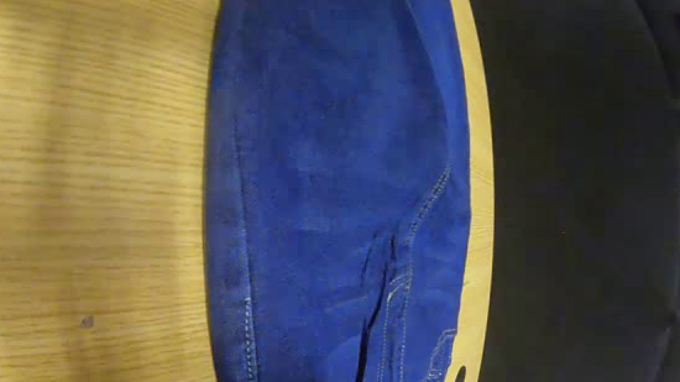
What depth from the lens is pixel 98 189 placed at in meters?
0.10

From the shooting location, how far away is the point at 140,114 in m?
0.12

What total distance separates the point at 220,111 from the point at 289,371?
0.398 feet

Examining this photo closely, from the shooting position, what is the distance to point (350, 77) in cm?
20.6

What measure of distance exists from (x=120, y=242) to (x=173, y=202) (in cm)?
2.5

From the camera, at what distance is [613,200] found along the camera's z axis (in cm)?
42.0

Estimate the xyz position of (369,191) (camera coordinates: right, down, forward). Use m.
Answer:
(0.016, 0.000, 0.211)

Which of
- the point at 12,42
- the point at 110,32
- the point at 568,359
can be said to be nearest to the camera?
the point at 12,42

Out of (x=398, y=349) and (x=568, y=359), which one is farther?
(x=568, y=359)

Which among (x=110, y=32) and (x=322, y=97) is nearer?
(x=110, y=32)

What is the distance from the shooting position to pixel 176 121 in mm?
126

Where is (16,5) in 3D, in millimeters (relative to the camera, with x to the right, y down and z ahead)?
(-93, -71, 77)

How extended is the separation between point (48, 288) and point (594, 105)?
1.922 ft

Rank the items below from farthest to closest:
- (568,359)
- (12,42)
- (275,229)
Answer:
(568,359), (275,229), (12,42)

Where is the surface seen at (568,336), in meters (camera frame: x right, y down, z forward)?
(0.314, 0.202, 0.432)

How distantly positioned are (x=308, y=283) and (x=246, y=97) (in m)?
0.09

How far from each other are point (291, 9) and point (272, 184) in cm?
10.1

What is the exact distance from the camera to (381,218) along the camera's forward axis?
222 millimetres

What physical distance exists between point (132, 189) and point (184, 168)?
0.02 metres

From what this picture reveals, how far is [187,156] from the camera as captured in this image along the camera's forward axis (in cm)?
12.9

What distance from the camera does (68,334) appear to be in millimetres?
88

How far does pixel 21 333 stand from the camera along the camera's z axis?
2.98 inches

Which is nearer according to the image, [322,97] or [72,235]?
[72,235]
